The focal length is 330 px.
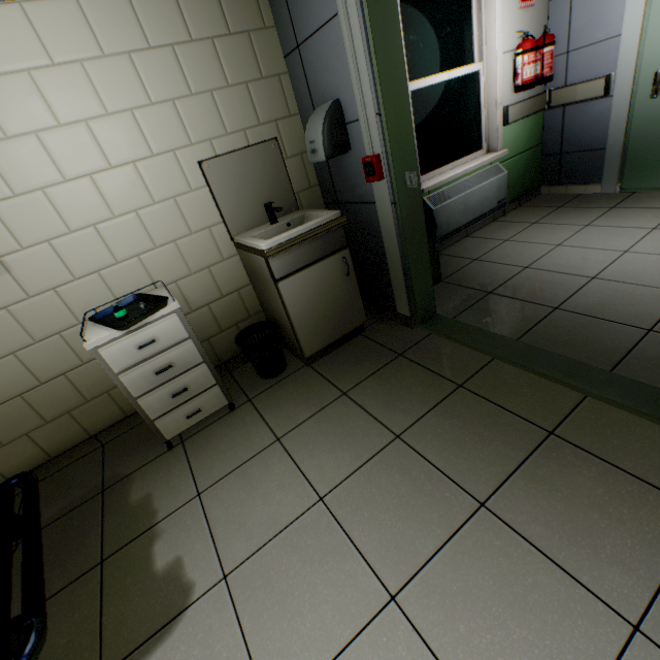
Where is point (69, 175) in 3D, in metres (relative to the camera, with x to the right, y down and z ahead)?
(-1.47, -0.87, 1.87)

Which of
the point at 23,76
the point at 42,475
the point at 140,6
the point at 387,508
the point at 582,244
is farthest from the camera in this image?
the point at 582,244

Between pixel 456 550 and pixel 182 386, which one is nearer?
pixel 456 550

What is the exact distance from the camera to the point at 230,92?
84.9 inches

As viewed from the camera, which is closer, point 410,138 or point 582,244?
point 410,138

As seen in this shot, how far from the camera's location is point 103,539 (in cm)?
171

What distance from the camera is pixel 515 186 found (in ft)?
13.3

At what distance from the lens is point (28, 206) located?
71.4 inches

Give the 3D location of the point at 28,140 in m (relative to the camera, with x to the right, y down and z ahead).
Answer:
(-1.59, -1.00, 1.74)

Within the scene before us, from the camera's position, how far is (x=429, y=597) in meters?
1.15

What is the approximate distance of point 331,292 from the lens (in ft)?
7.74

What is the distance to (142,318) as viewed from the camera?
1.76 m

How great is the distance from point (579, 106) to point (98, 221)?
478 centimetres

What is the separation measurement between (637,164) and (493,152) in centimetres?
143

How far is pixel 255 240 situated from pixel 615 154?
4.04m

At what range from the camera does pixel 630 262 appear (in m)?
2.50

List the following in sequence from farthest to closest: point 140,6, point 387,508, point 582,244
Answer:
point 582,244
point 140,6
point 387,508

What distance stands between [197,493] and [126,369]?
791 millimetres

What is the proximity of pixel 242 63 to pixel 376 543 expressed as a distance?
2.83 metres

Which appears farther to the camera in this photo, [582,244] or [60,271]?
[582,244]

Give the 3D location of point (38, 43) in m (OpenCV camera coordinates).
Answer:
(-1.46, -1.44, 1.66)

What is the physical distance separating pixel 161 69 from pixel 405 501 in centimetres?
268

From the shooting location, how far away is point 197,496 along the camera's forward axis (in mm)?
1781
